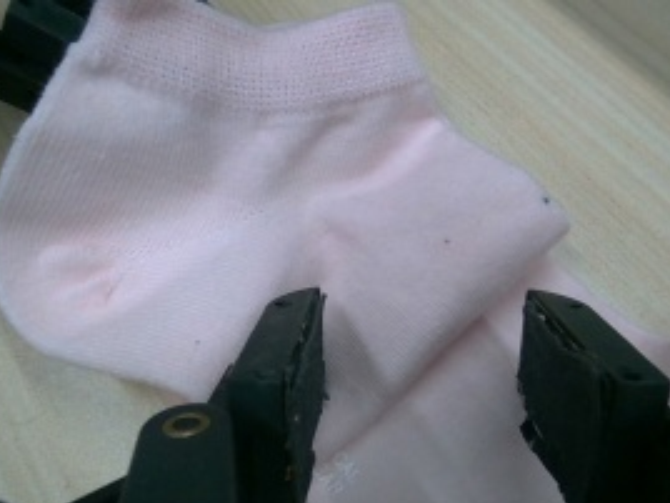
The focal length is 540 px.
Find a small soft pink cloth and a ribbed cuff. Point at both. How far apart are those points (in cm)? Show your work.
Small soft pink cloth: at (243, 166), depth ≈ 9.8 cm
Ribbed cuff: at (173, 43), depth ≈ 9.8 cm
Difference in the image plane ≈ 2.6 cm
Depth difference = 9.8 - 9.8 = 0.0 cm
Total distance = √(difference in the image plane² + depth difference²) = √(2.6² + 0.0²) = 2.6 cm
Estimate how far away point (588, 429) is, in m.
0.07
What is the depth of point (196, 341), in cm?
9.1
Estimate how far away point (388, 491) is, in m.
0.10
